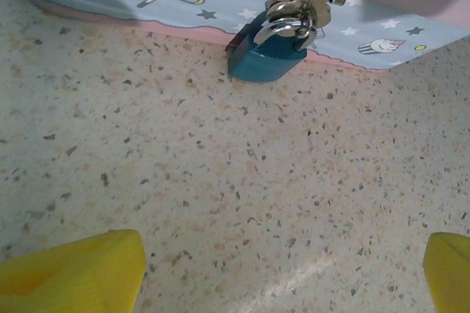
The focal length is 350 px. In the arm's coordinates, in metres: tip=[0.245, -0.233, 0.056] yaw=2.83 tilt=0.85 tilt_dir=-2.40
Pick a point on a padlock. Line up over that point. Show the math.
Padlock: at (273, 46)
Spot straight below the gripper: (224, 236)
Offset right in the picture ≈ 0.005 m
Offset up in the picture ≈ 0.069 m
Picture right, in the arm's axes = (cos(yaw), sin(yaw)) = (cos(2.83), sin(2.83)) = (-0.952, 0.307)
Picture up, in the arm's axes = (-sin(yaw), cos(yaw)) = (-0.307, -0.952)
Move = offset right · picture right + offset up · picture up = 0.005 · (-0.952, 0.307) + 0.069 · (-0.307, -0.952) = (-0.026, -0.064) m
Goal = tip + move = (0.245, -0.233) + (-0.026, -0.064) = (0.219, -0.297) m
Length of the move = √((-0.026)² + (-0.064)²) = 0.069 m
Lined up before the move (within 0.02 m)? 0.069 ≥ 0.02, so no
